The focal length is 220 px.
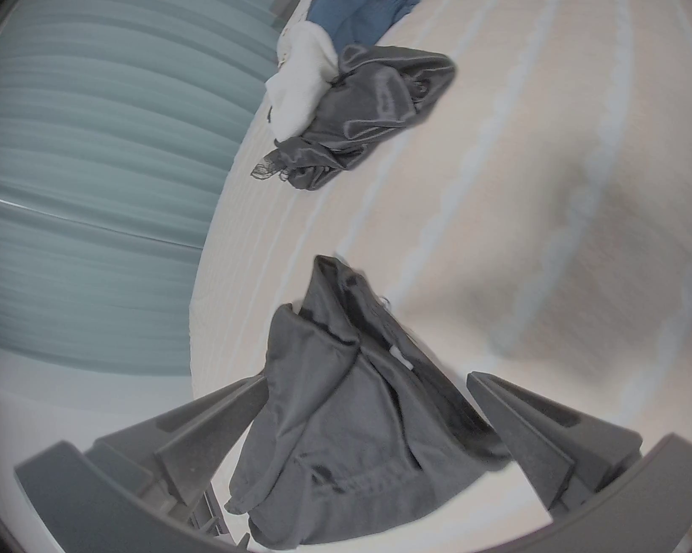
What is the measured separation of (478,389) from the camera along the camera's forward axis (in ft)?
0.247

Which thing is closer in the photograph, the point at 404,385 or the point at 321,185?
the point at 404,385

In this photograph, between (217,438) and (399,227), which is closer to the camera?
(217,438)

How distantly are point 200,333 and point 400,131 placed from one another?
1038mm

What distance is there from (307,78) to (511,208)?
0.262m

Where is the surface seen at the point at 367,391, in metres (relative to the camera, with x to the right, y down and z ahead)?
(0.015, 0.082, 0.147)

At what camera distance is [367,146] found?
0.196m

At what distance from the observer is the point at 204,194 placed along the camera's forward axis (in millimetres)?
1255

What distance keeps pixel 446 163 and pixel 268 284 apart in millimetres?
290

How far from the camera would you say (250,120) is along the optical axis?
112.6 cm

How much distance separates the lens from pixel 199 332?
2.867 feet

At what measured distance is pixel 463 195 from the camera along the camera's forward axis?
0.129 m

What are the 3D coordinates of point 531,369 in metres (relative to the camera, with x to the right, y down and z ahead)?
(0.096, 0.050, 0.086)

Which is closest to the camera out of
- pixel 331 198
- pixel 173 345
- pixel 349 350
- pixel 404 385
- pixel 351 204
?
pixel 404 385

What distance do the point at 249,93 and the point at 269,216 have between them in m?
1.269

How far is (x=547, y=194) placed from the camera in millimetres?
89

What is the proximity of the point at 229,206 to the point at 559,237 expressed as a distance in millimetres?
877

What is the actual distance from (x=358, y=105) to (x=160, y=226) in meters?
1.647

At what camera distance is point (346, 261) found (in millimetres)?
206

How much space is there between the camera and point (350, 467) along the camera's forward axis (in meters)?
0.147

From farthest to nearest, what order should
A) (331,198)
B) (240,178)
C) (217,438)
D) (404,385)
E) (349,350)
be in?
(240,178), (331,198), (349,350), (404,385), (217,438)

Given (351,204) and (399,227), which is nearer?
(399,227)

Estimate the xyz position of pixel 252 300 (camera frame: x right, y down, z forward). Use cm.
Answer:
(-16.9, 4.4, 37.9)
